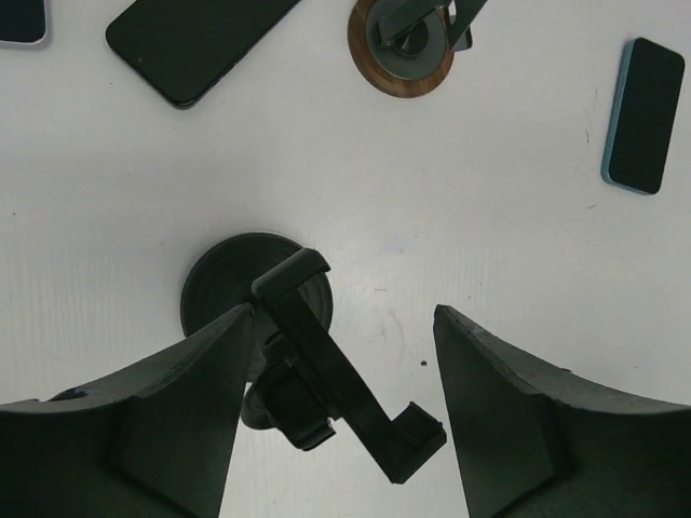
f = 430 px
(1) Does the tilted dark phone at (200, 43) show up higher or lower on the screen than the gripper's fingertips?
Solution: Higher.
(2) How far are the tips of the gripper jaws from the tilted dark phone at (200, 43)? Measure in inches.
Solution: Approximately 9.9 inches.
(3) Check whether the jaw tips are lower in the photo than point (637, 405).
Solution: No.
